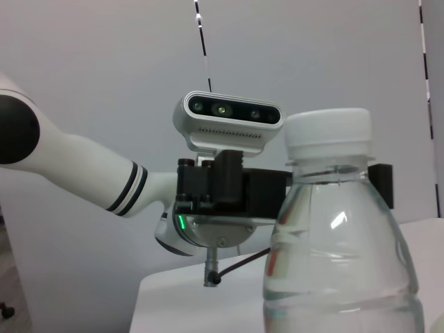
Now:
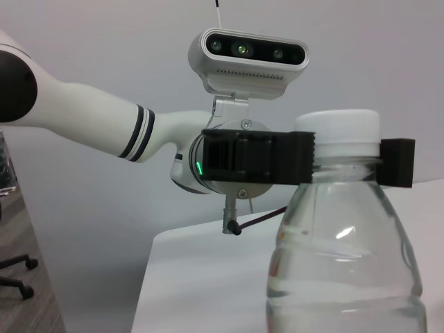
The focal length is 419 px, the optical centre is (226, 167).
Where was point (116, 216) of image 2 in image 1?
[103, 259]
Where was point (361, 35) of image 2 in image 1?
[339, 85]
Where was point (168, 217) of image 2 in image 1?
[156, 260]
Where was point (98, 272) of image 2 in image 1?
[83, 319]
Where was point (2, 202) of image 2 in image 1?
out of view
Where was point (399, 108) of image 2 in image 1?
[377, 153]
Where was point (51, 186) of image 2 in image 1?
[38, 230]
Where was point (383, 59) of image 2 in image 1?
[361, 107]
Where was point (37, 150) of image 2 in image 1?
[25, 193]
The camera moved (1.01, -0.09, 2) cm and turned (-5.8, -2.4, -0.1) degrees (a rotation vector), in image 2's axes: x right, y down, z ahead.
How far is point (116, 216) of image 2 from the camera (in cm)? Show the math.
In image 1: (103, 259)
Lens distortion: small
Without the rotation = (103, 259) rotated by (5.8, 2.4, 0.1) degrees = (124, 214)
Shift in x = 124 − 116 = 8 px, too small to triangulate
Estimated depth ≈ 78.8 cm
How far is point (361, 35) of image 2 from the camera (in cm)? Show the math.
In image 1: (339, 85)
Lens distortion: small
Without the rotation = (339, 85) rotated by (5.8, 2.4, 0.1) degrees = (361, 39)
Shift in y = 39 − 35 = 4 px, too small to triangulate
Estimated depth ≈ 74.4 cm
